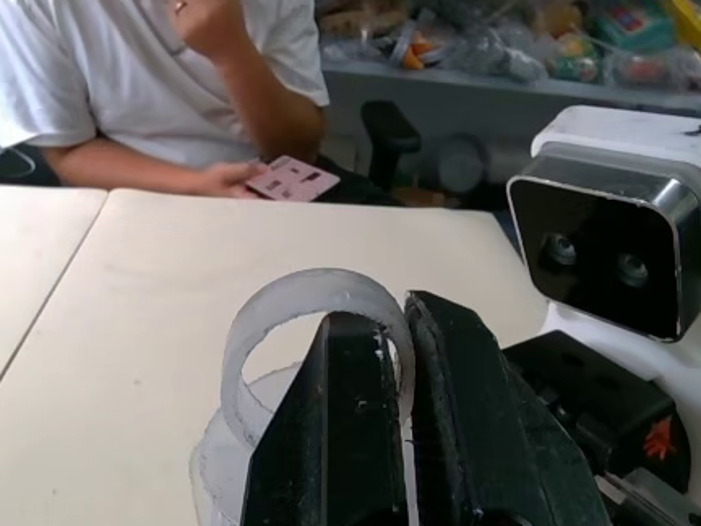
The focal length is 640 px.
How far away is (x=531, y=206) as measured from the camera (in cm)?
15.6

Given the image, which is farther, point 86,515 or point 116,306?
point 116,306

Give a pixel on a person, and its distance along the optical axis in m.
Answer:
(140, 30), 0.833 m

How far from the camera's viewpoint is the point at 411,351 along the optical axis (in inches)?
3.51

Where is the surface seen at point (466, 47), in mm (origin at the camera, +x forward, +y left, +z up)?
(1487, -268, 498)

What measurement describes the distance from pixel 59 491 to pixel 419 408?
0.956 ft

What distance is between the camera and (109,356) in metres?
0.405

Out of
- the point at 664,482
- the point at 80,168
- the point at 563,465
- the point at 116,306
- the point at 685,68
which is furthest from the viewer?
the point at 685,68

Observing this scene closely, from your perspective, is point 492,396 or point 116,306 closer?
point 492,396

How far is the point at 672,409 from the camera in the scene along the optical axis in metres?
0.148

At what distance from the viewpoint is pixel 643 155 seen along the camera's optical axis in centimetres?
13.9

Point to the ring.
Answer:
[296,322]

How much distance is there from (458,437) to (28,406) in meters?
0.357

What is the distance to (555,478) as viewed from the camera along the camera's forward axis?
6.5 cm

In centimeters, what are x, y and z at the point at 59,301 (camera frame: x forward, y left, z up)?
(44.9, 20.8, -2.7)

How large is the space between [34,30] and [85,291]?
0.497 meters

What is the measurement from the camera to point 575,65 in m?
1.506

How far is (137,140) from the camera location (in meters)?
0.913

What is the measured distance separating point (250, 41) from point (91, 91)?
230 mm
